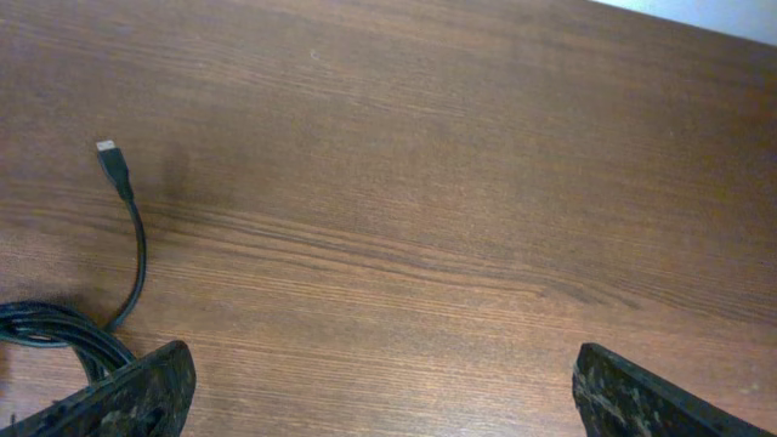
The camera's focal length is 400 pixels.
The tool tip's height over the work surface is 9 inches.
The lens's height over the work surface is 12 inches.
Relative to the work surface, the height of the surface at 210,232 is 0 inches.
